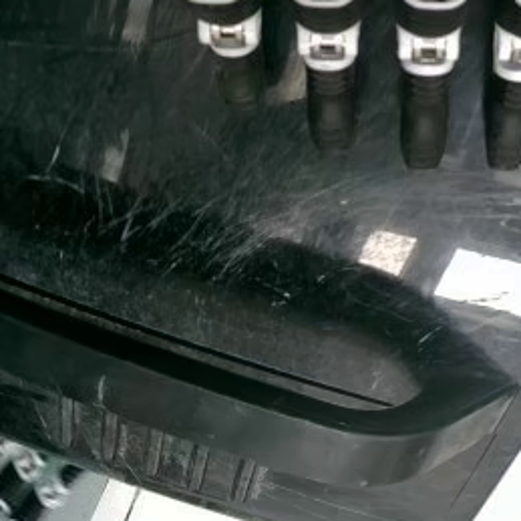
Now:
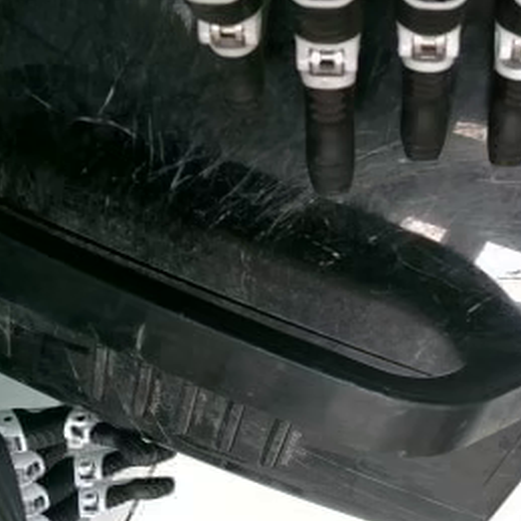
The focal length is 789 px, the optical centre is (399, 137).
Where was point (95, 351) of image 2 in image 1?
[60, 400]
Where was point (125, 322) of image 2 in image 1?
[86, 375]
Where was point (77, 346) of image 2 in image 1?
[43, 397]
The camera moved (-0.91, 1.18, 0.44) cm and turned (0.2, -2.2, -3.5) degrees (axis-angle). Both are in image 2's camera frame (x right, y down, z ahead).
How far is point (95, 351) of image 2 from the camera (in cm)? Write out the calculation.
Same point in image 1: (60, 400)
Lens distortion: too large to triangulate
Depth by eye ≈ 27.8 cm
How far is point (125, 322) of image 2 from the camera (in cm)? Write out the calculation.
Same point in image 1: (86, 375)
Lens distortion: too large to triangulate
Depth by eye ≈ 21.4 cm
